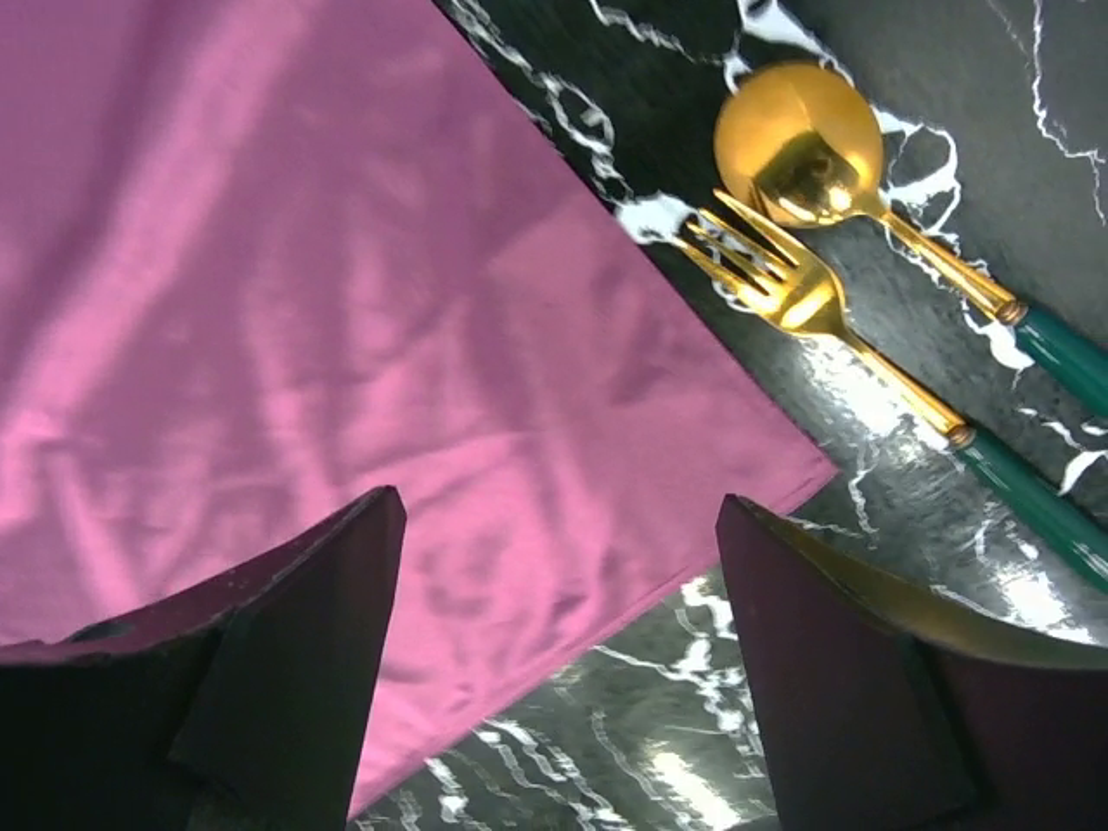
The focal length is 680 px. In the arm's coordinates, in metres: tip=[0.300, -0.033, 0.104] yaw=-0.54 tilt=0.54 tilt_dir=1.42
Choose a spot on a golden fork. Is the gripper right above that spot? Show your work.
Golden fork: pixel (783, 281)
Going straight down, the gripper lands at: (617, 381)
Gap right in the image ≈ 0.051 m
Gap up in the image ≈ 0.037 m
Image right, in the arm's axes = (cos(yaw), sin(yaw)) = (cos(-0.54), sin(-0.54)) = (0.858, -0.514)
Image up, in the arm's axes = (-sin(yaw), cos(yaw)) = (0.514, 0.858)
Move = gap right × image right + gap up × image up = 0.051 × (0.858, -0.514) + 0.037 × (0.514, 0.858) = (0.063, 0.006) m
New position = tip + move = (0.300, -0.033) + (0.063, 0.006) = (0.363, -0.027) m
Length of the move = √(0.063² + 0.006²) = 0.063 m
Lined up (within 0.02 m)? 0.063 ≥ 0.02, so no
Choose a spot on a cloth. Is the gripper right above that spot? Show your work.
Cloth: pixel (309, 276)
Going straight down, the gripper lands at: (617, 381)
Gap right in the image ≈ -0.111 m
Gap up in the image ≈ 0.034 m
Image right, in the arm's axes = (cos(yaw), sin(yaw)) = (cos(-0.54), sin(-0.54)) = (0.858, -0.514)
Image up, in the arm's axes = (-sin(yaw), cos(yaw)) = (0.514, 0.858)
Move = gap right × image right + gap up × image up = -0.111 × (0.858, -0.514) + 0.034 × (0.514, 0.858) = (-0.078, 0.086) m
New position = tip + move = (0.300, -0.033) + (-0.078, 0.086) = (0.222, 0.053) m
Length of the move = √((-0.078)² + 0.086²) = 0.116 m
Lined up (within 0.02 m)? 0.116 ≥ 0.02, so no
